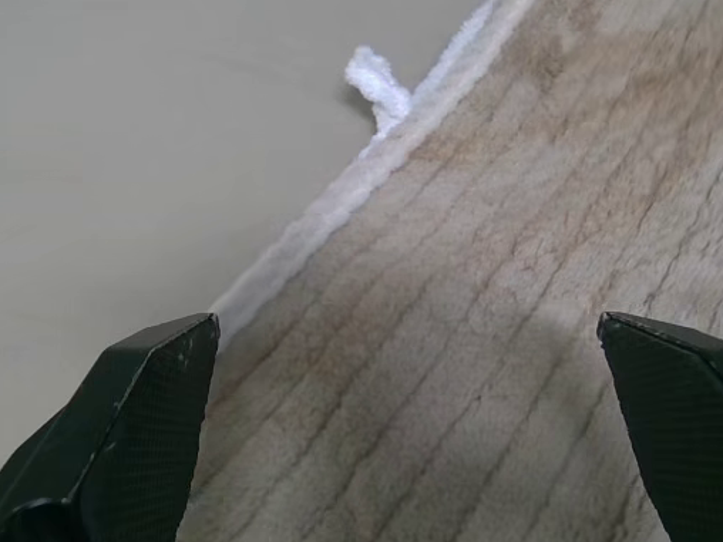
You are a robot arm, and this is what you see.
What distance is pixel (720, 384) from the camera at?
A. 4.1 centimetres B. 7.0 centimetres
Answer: B.
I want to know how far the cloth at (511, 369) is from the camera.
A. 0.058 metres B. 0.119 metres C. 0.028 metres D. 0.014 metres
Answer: B.
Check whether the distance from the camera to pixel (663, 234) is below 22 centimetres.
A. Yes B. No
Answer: A.
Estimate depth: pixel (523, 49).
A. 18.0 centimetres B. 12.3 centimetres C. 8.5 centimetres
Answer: A.
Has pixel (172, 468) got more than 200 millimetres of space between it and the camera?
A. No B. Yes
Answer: A.
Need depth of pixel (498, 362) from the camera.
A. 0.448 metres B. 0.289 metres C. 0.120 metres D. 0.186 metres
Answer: C.
